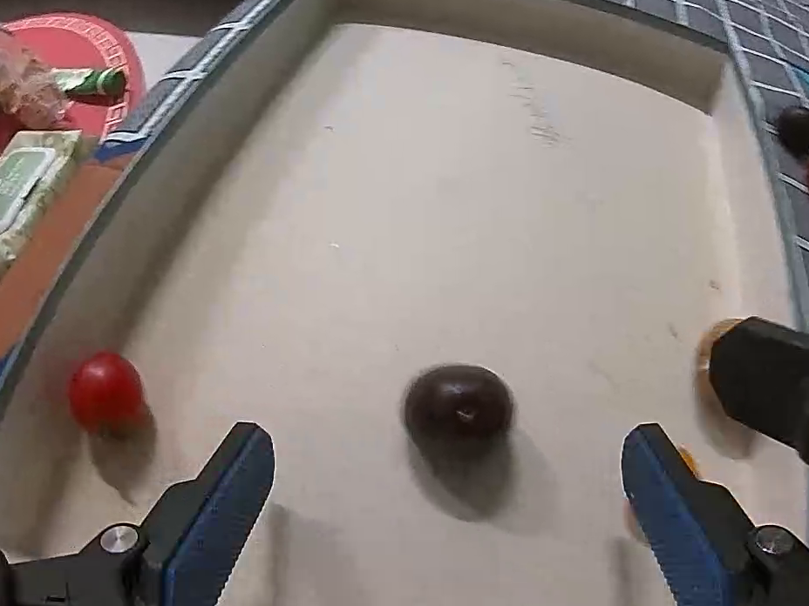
[request] How wide must the gripper open to fit around the dark purple fruit located at (458, 404) in inches? Tell me briefly.
[reply] roughly 1.0 in
[request] How far away does the red cherry tomato located at (104, 388) sit from the point where this was shot in inches? Tell me briefly.
[reply] Looks like 4.5 in.
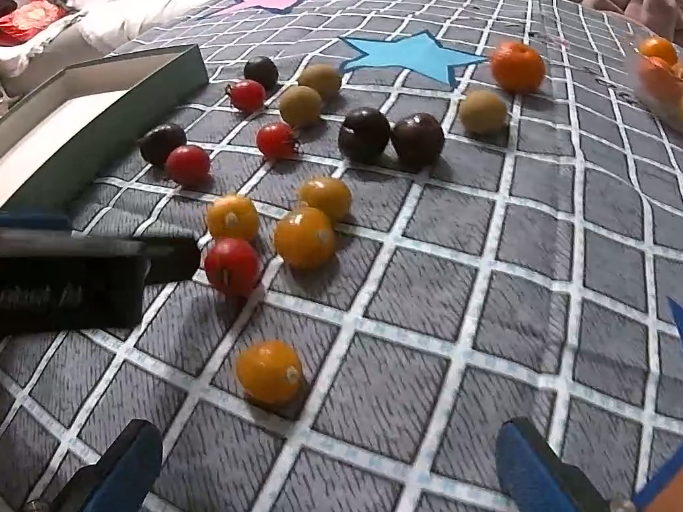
[request] How wide must the gripper open to fit around the yellow-orange tomato located at (269, 374) in inches? Tell me briefly.
[reply] roughly 0.8 in
[request] How far away does the yellow-orange tomato located at (269, 374) sit from the point where this was shot in inches? Tell me briefly.
[reply] Looks like 4.8 in.
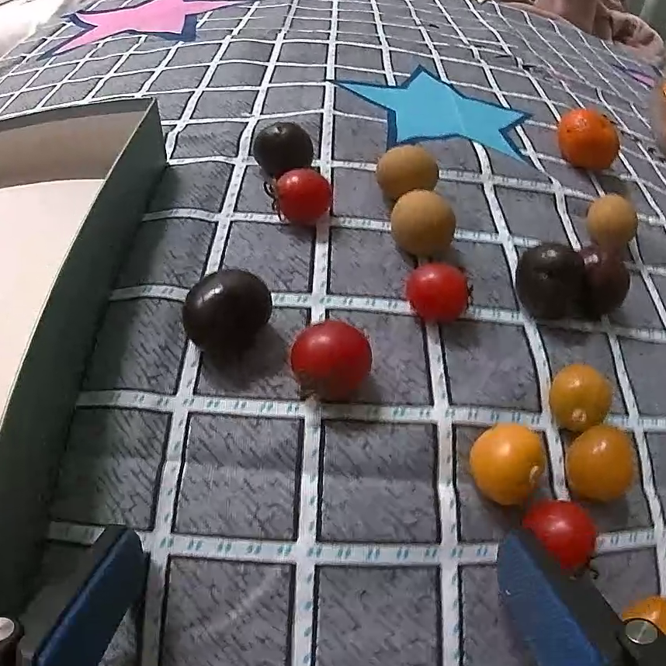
[request] How wide must the gripper open to fit around the small round red tomato located at (438, 293) in inches? Tell me briefly.
[reply] roughly 0.9 in
[request] How far away does the small round red tomato located at (438, 293) sit from the point where this was shot in inches? Tell me briefly.
[reply] Looks like 6.0 in.
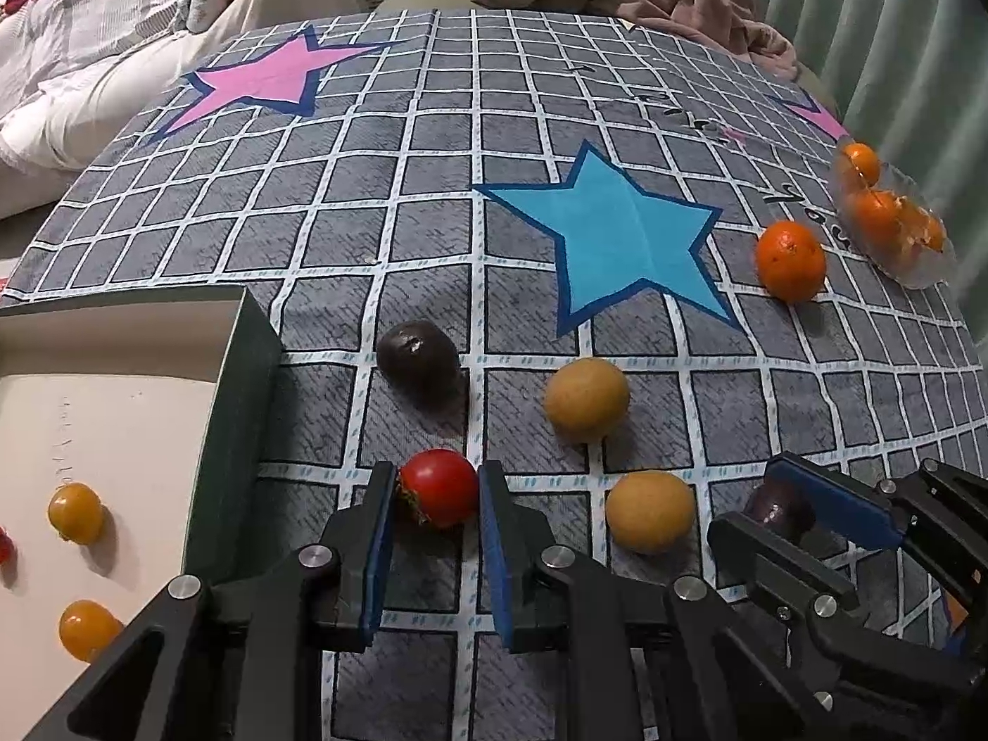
[request] How wide must the gripper open to fit around the red tomato located at (439, 479) in inches? Tell me briefly.
[reply] roughly 0.8 in
[request] How far away does the yellow fruit located at (79, 518) sit from the point where this was shot in inches? Tell me briefly.
[reply] Looks like 4.1 in.
